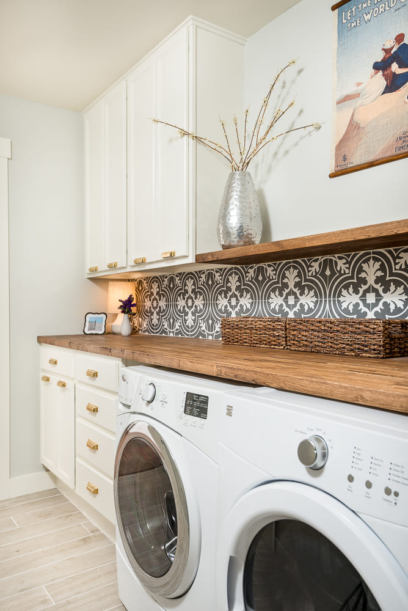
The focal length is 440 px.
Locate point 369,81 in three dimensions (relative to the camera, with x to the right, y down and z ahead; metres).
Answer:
(0.61, -0.83, 1.62)

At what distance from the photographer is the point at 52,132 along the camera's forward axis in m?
2.91

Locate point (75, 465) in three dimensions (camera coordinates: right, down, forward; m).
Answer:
(-0.68, 0.85, 2.33)

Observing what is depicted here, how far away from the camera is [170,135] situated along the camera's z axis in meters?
2.15

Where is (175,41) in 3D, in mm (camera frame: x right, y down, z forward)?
(-135, -1254, 2086)

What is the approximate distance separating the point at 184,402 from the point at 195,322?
1258 millimetres

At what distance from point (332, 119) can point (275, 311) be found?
2.73ft

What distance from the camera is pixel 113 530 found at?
2090mm

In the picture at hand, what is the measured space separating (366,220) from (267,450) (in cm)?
105

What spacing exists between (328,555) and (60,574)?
4.92ft

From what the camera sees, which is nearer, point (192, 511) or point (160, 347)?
point (192, 511)

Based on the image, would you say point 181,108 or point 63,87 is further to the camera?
point 63,87

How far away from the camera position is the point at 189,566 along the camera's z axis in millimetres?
1193

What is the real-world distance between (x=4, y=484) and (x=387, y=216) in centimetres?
257

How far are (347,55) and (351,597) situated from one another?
1.77 metres

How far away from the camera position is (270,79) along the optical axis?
206cm

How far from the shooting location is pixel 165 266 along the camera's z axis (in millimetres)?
2230

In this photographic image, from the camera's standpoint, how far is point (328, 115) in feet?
5.88

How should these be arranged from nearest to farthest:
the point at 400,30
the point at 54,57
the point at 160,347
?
1. the point at 400,30
2. the point at 160,347
3. the point at 54,57

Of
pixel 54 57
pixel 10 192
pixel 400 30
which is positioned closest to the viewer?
pixel 400 30

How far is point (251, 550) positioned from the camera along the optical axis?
0.99 m

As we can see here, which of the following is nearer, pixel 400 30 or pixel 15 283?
pixel 400 30

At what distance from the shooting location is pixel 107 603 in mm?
1666
